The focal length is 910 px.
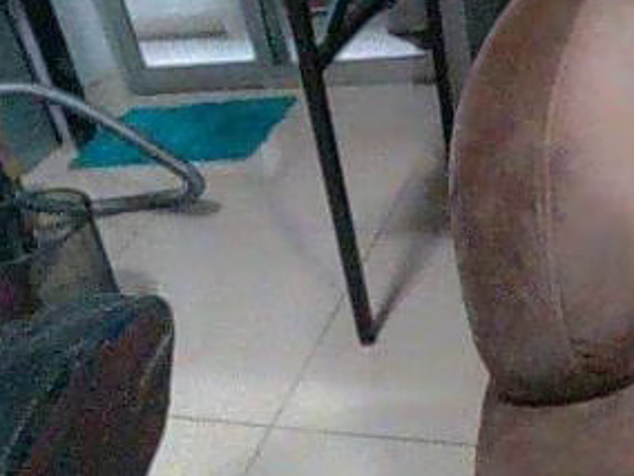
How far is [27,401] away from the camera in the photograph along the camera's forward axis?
7.3 centimetres

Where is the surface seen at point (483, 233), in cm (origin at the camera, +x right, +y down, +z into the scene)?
(12.6, -0.3, 67.8)

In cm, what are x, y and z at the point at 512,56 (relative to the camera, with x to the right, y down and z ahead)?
(15.6, -14.3, 71.0)

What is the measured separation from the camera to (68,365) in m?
0.078

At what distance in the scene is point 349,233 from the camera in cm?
135.0

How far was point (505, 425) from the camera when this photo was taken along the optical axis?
0.737 metres

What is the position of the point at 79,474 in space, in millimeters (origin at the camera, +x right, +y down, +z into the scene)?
(-20, 20, 78)

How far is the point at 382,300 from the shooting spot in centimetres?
151.9

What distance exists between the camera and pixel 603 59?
27.50 inches

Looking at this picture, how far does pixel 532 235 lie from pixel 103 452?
0.605m

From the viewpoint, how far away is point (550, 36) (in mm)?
706

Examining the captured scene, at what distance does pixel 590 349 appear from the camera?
0.692 metres

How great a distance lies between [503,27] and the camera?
2.437 feet
